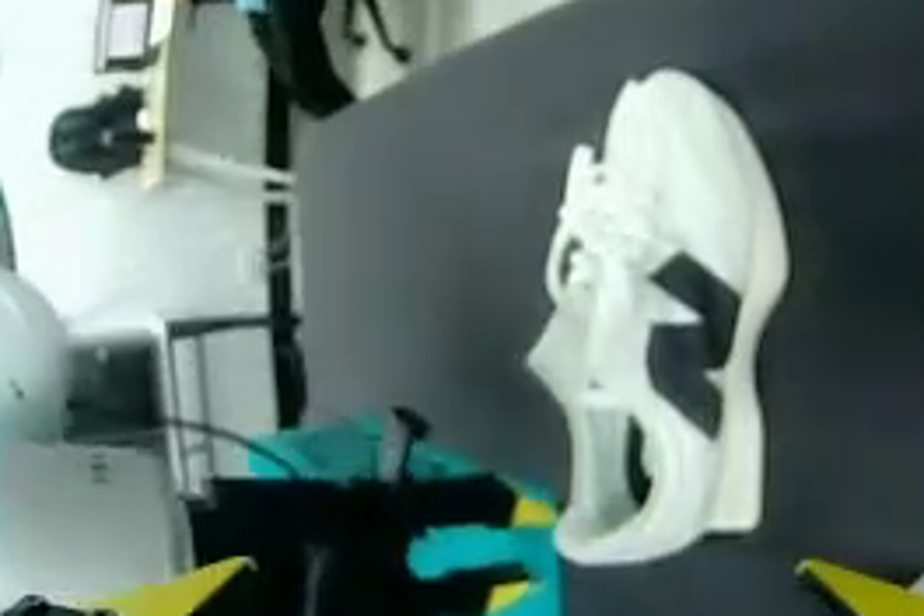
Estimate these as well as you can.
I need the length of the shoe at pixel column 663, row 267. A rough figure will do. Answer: 0.28 m
